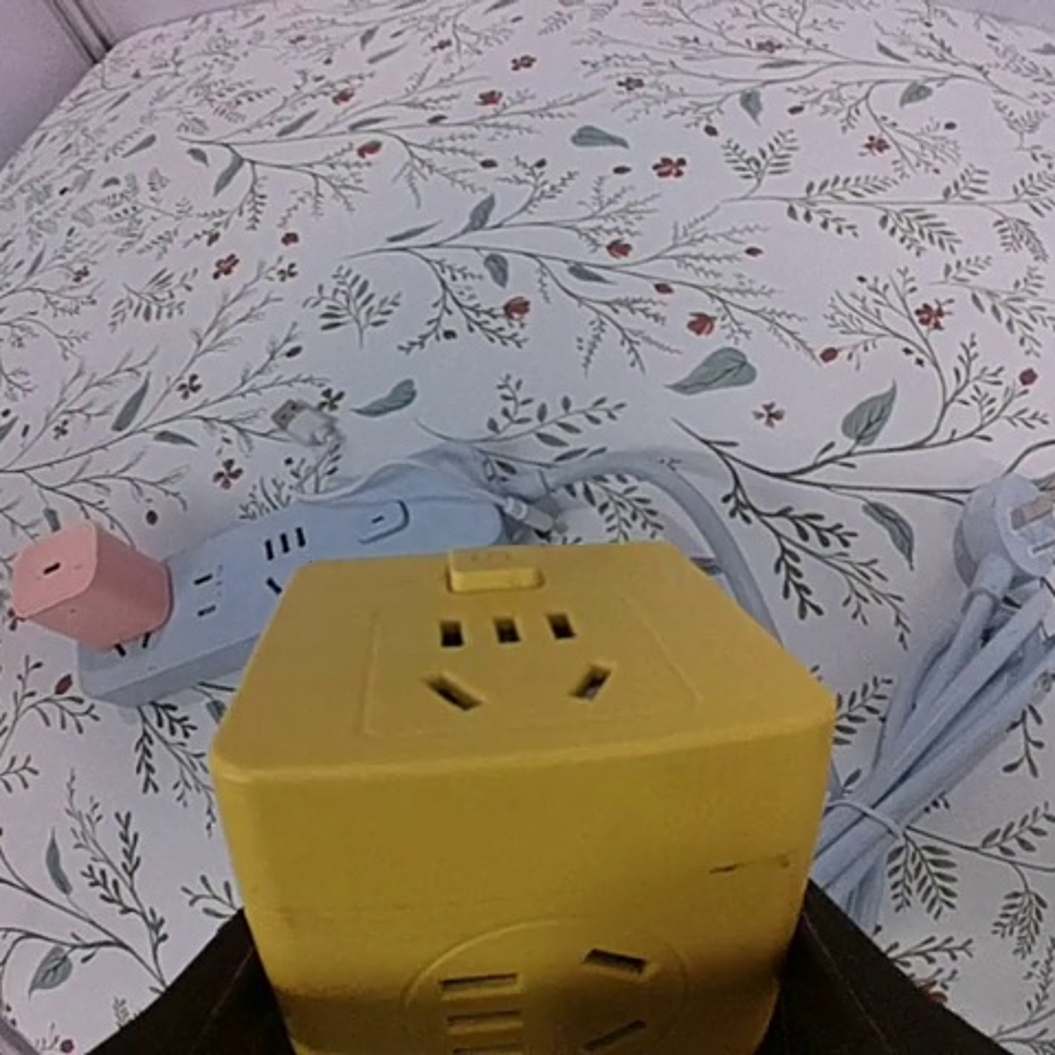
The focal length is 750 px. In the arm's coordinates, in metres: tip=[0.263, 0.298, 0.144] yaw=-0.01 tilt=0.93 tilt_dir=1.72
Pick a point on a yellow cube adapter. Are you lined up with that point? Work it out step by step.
Yellow cube adapter: pixel (524, 770)
Spot straight below the gripper: (534, 909)
Gap right in the picture ~ 0.009 m
Gap up in the picture ~ 0.013 m
Picture right, in the arm's axes = (cos(yaw), sin(yaw)) = (cos(-0.01), sin(-0.01)) = (1.000, -0.010)
Picture up, in the arm's axes = (-sin(yaw), cos(yaw)) = (0.010, 1.000)
Move = gap right * picture right + gap up * picture up = 0.009 * (1.000, -0.010) + 0.013 * (0.010, 1.000) = (0.009, 0.013) m
Target = tip + move = (0.263, 0.298) + (0.009, 0.013) = (0.272, 0.311) m
Distance to move = sqrt(0.009**2 + 0.013**2) = 0.016 m
Lined up (within 0.02 m)? 0.016 < 0.02, so yes
